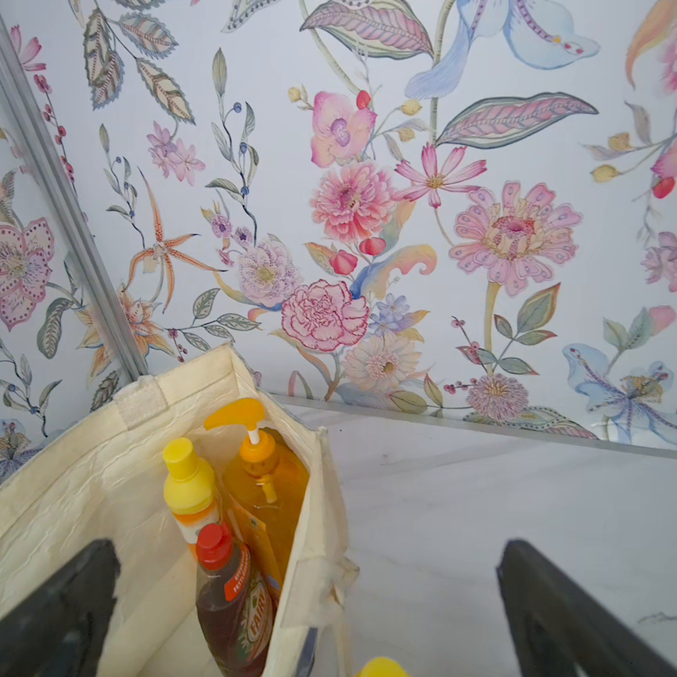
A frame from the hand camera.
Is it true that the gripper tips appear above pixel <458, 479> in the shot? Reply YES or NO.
NO.
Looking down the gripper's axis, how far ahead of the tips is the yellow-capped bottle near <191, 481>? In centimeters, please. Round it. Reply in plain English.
For the fingertips to be even with the yellow-capped bottle near <191, 481>, the arm must advance 21 cm.
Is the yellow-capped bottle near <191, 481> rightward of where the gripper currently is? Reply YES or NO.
NO.
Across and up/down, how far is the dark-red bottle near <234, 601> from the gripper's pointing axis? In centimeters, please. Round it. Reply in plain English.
In the end effector's frame, pointing the fingers straight at the dark-red bottle near <234, 601> calls for a shift of 6 cm left and 25 cm down.
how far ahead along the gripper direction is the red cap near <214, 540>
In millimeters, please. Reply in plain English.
In the pointing direction, the distance still to close between the jaws and the red cap near <214, 540> is 161 mm.
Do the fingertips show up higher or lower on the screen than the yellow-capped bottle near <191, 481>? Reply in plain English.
In the photo, the fingertips appear lower than the yellow-capped bottle near <191, 481>.
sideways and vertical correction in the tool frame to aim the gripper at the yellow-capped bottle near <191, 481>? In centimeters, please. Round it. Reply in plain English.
In the end effector's frame, pointing the fingers straight at the yellow-capped bottle near <191, 481> calls for a shift of 11 cm left and 19 cm down.
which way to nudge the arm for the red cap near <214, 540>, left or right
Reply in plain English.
To reach the red cap near <214, 540>, the hand has to go left.
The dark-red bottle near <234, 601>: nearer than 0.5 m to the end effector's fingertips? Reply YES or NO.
YES.
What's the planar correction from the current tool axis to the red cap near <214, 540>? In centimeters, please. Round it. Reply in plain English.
In the end effector's frame, pointing the fingers straight at the red cap near <214, 540> calls for a shift of 8 cm left and 20 cm down.
